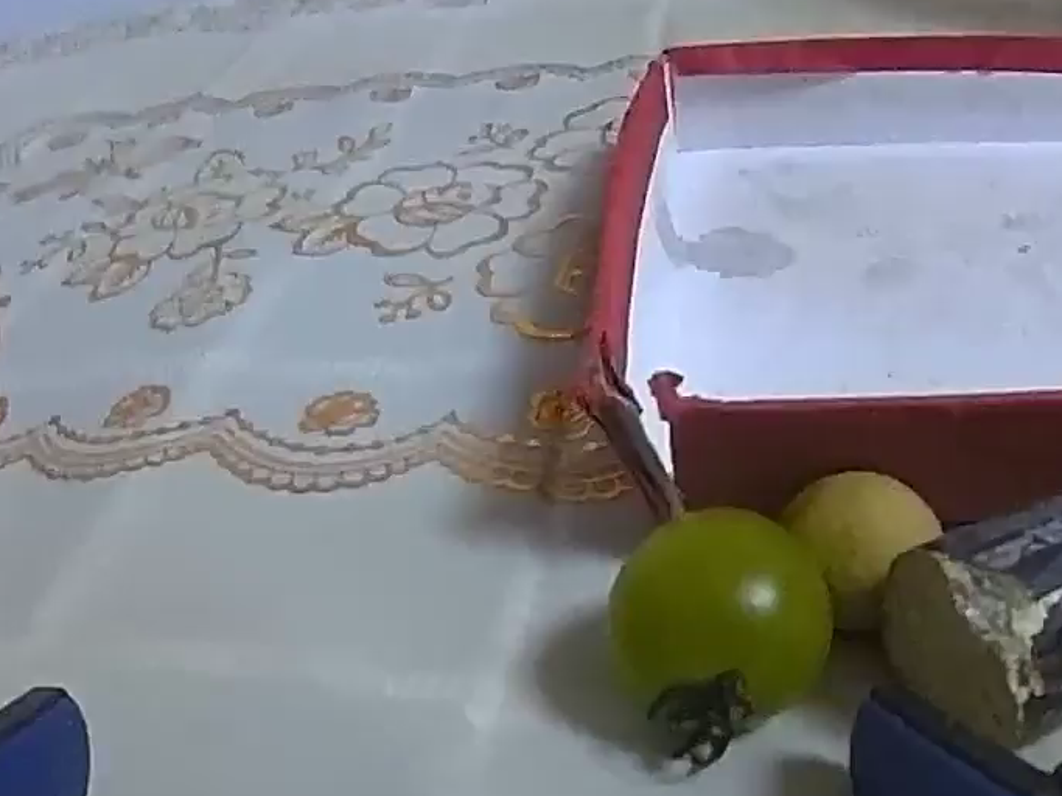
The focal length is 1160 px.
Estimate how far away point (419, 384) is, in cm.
26.8
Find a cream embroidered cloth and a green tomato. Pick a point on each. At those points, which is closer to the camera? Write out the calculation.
Cream embroidered cloth: pixel (132, 363), depth ≈ 30.0 cm
Green tomato: pixel (720, 608), depth ≈ 15.6 cm
Comparison: 15.6 < 30.0
Closer: green tomato
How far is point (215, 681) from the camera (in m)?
0.193
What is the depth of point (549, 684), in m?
0.182
